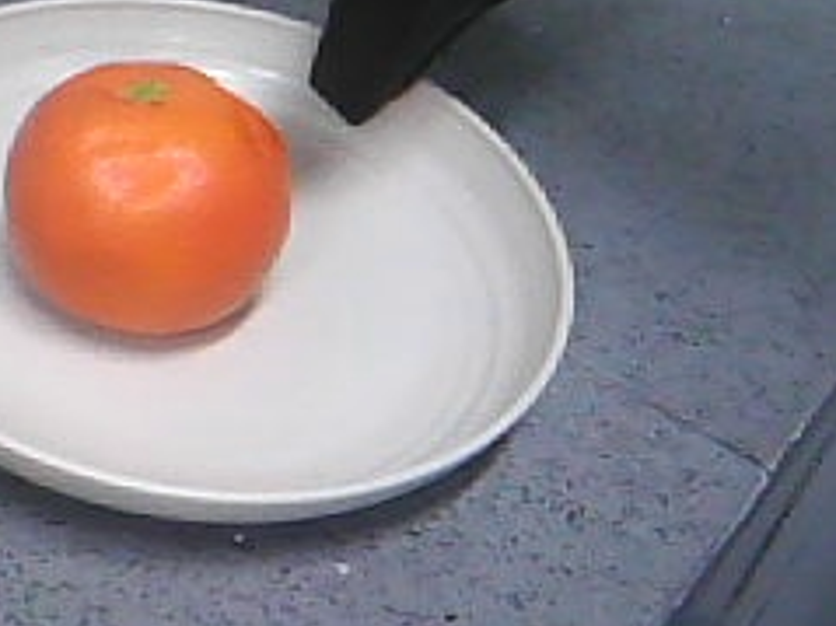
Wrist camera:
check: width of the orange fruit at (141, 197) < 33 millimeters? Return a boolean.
false
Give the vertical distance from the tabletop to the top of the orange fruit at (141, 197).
It reaches 61 millimeters.
